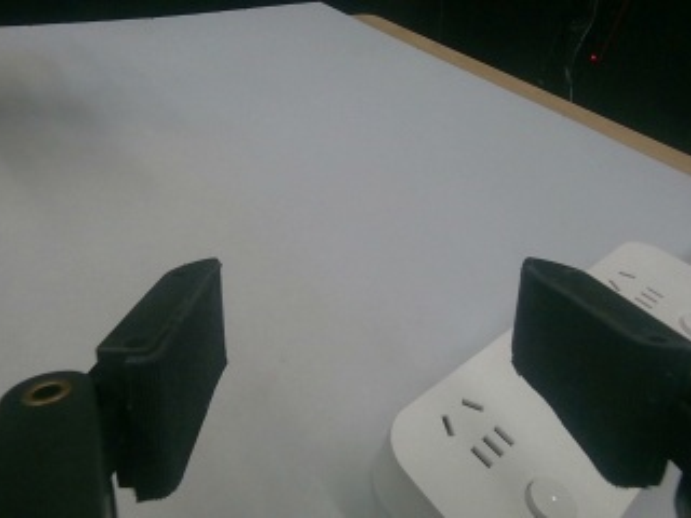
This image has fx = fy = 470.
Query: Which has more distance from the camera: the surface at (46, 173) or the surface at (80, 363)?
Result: the surface at (46, 173)
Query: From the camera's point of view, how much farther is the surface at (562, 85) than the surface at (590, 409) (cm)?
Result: 191.2 cm
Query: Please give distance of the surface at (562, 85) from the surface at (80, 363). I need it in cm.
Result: 220.3 cm
